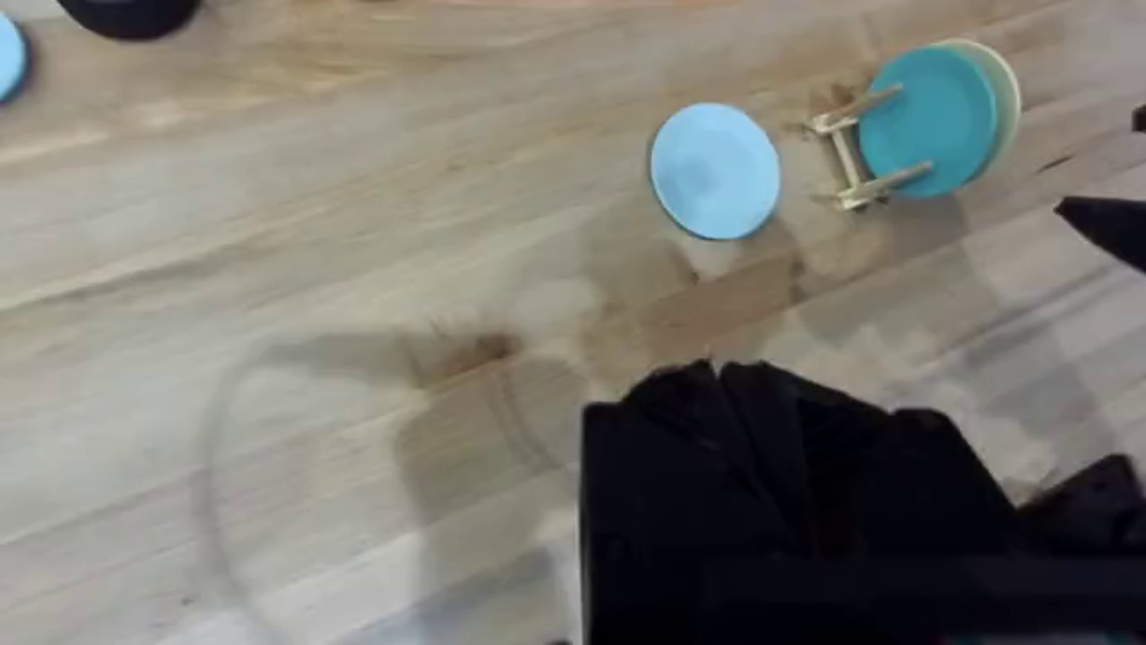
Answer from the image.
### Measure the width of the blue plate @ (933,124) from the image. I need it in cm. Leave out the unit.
10.6

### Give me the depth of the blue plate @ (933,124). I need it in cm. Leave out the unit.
51.0

